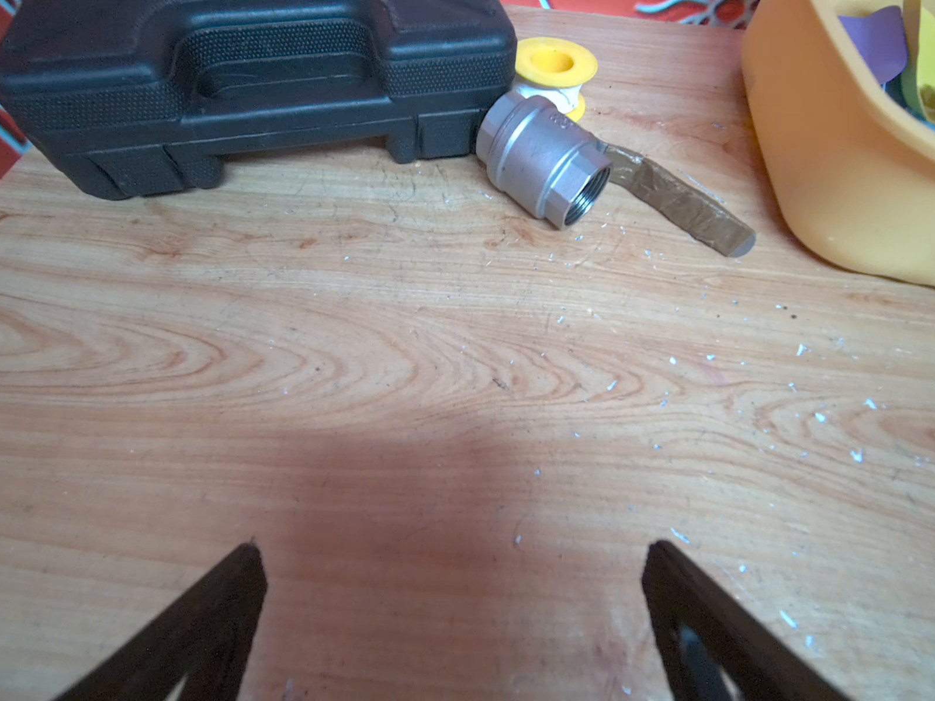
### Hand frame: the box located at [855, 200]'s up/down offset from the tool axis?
Up: 6.0 centimeters.

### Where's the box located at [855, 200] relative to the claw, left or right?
Right.

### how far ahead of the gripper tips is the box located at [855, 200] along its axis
12.2 centimeters.

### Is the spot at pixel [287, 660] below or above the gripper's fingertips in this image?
Below.

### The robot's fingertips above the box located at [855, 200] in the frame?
No.

